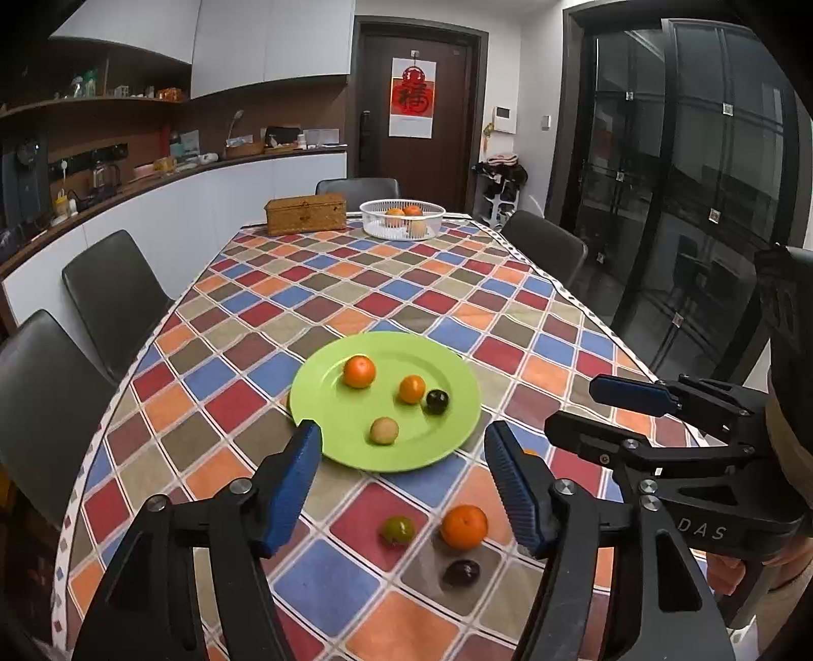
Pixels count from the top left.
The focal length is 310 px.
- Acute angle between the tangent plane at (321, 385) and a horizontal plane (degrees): 21
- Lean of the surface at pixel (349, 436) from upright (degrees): 72
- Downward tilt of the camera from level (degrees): 34
